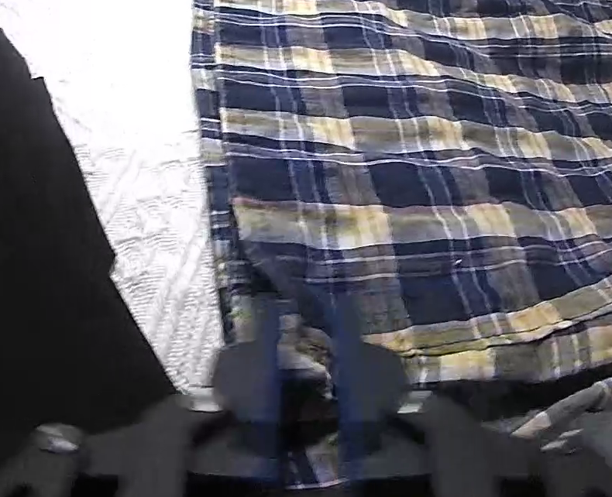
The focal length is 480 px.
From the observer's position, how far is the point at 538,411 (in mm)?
128

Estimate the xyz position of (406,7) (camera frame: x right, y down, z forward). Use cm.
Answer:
(5.4, -12.8, 22.7)

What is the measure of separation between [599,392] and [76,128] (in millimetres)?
199

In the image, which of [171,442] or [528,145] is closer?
[171,442]

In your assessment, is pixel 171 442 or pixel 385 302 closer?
pixel 171 442

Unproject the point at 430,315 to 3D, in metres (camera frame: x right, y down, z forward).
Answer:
(0.036, 0.020, 0.134)

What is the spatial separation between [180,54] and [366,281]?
0.417 ft

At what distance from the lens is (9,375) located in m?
0.10

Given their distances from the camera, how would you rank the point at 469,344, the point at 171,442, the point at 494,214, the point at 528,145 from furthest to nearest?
the point at 528,145 → the point at 494,214 → the point at 469,344 → the point at 171,442

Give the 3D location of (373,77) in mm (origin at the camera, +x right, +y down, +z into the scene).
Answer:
(29, -72, 189)

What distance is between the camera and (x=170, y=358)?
0.403ft

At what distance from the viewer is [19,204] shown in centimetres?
12.1

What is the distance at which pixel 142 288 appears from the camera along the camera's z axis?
13.1cm

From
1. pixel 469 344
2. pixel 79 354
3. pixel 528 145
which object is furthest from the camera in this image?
pixel 528 145

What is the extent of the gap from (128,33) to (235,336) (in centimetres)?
14.7

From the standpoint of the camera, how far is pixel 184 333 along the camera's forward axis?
12.8 cm

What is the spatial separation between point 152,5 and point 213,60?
2.35 inches

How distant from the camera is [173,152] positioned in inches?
6.27

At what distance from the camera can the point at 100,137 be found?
0.15m

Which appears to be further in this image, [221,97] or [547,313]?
[221,97]

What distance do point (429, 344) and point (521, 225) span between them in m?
0.06

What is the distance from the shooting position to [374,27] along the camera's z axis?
8.26 inches

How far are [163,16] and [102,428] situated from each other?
0.18m
